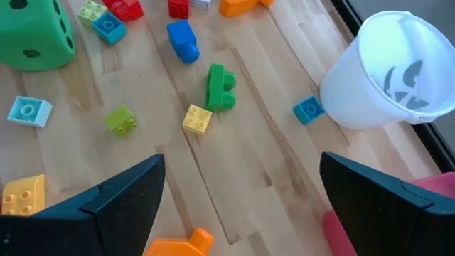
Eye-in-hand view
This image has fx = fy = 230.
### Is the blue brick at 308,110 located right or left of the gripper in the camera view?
right

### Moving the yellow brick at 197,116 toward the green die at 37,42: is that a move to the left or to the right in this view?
left

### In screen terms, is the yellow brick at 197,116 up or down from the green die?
down

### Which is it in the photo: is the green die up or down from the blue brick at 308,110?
up

